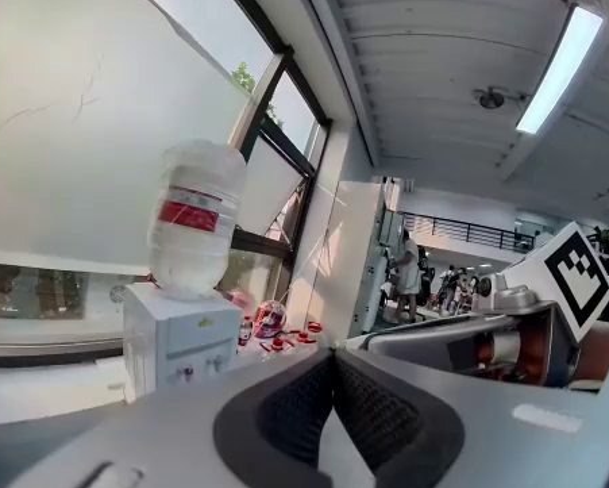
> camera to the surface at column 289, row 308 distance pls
That's 185.4 centimetres.
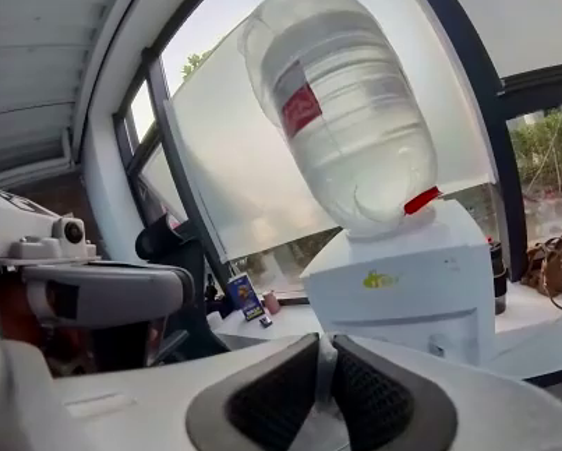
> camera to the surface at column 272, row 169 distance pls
That's 108.4 centimetres.
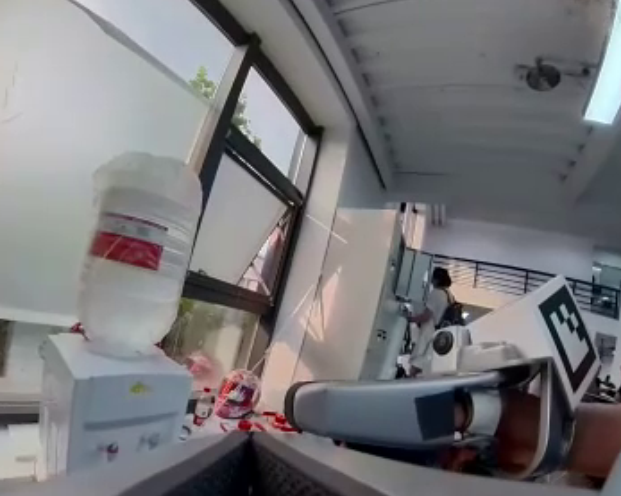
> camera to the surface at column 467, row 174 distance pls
That's 272.2 centimetres.
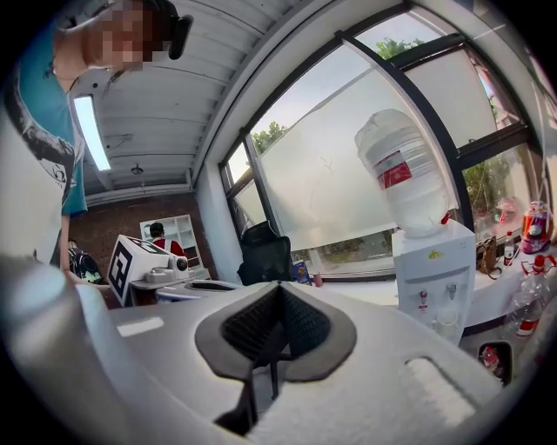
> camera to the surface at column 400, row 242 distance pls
That's 39.4 centimetres.
